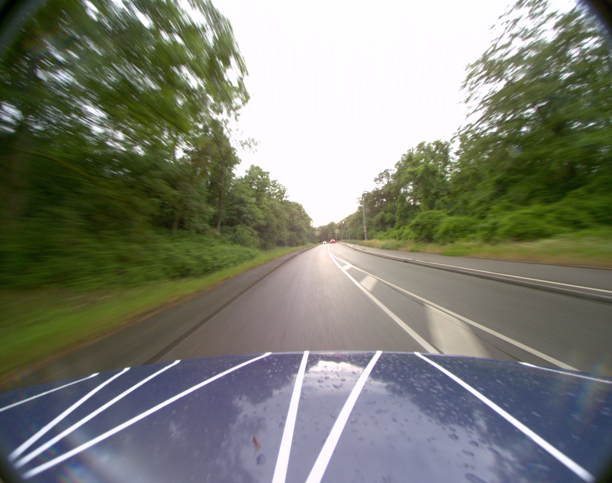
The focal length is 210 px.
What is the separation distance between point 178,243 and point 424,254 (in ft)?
55.0

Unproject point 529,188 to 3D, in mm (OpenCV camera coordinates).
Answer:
(15502, -3840, 14969)

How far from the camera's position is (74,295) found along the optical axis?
6160 millimetres

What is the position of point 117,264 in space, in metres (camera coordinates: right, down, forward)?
(-6.85, 0.74, 7.78)

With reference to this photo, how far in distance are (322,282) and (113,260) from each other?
7.82m

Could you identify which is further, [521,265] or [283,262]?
[283,262]

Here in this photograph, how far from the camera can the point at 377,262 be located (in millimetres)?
15181

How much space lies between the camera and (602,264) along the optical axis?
6.80 meters

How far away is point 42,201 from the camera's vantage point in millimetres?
9232

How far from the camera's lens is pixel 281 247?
3845 cm

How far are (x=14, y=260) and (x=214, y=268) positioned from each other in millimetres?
6440

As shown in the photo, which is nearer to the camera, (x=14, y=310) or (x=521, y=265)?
(x=14, y=310)

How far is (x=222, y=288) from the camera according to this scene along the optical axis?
7.83m

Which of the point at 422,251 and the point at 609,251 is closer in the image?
the point at 609,251

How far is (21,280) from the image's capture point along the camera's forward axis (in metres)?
5.82

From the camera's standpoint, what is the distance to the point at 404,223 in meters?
41.2

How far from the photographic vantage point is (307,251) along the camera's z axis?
31753 millimetres

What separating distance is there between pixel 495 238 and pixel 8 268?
67.7 ft

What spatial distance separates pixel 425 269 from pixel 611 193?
11.6 meters

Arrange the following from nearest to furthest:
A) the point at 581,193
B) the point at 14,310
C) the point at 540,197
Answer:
the point at 14,310, the point at 581,193, the point at 540,197

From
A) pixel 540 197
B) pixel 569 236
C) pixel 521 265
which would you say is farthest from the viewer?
pixel 540 197

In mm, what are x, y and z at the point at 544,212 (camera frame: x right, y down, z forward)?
(13340, -1788, 12092)

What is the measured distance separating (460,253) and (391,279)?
277 inches
